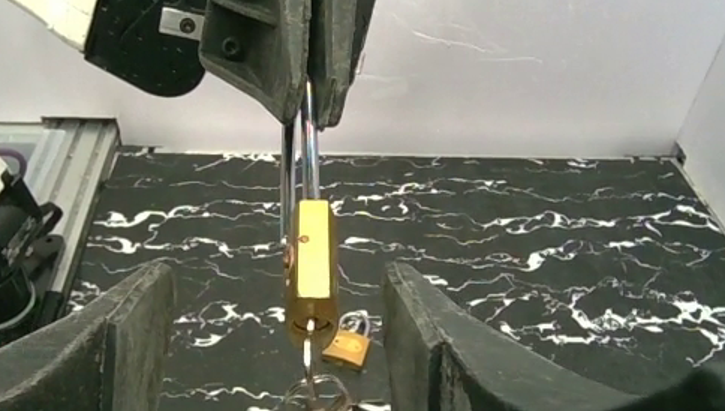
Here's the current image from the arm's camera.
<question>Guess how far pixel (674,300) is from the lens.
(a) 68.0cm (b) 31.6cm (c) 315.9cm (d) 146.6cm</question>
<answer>a</answer>
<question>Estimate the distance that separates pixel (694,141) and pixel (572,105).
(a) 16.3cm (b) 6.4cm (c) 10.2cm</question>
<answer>a</answer>
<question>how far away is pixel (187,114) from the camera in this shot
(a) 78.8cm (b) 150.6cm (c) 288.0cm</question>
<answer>a</answer>
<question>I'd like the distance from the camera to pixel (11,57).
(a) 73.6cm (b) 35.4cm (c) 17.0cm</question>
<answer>a</answer>
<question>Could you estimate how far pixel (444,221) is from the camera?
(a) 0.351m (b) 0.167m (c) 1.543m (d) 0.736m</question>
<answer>d</answer>
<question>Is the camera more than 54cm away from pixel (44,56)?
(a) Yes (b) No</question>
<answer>a</answer>
